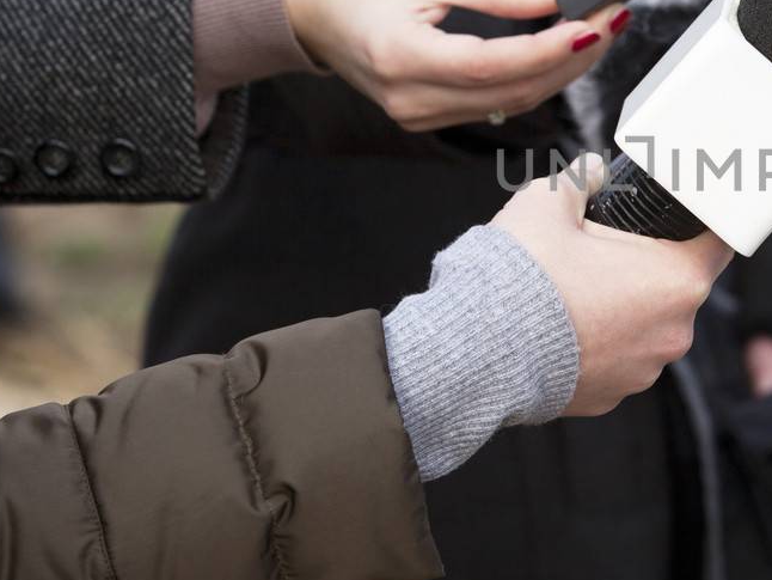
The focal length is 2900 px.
Can you tell whether the gray knit sweater cuff is broader than 50 mm? Format: JSON

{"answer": true}

